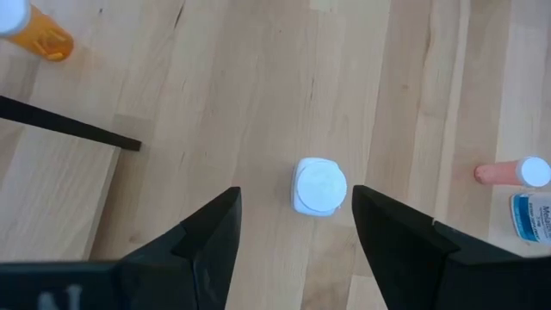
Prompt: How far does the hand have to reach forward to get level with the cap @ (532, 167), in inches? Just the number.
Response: 5.2

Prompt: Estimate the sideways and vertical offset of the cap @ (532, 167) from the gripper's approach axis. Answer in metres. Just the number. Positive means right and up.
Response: [0.217, -0.042]

